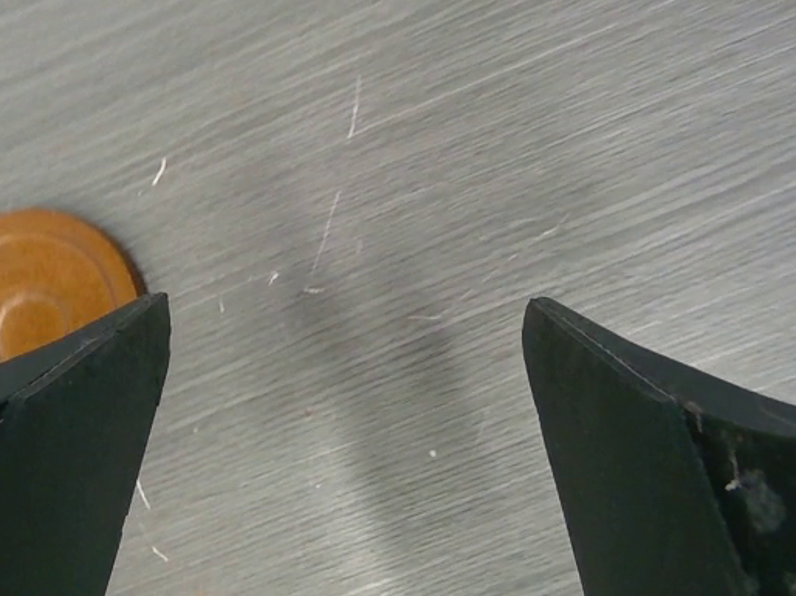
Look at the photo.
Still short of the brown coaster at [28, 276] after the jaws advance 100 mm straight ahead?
no
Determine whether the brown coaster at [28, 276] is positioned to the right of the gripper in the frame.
no
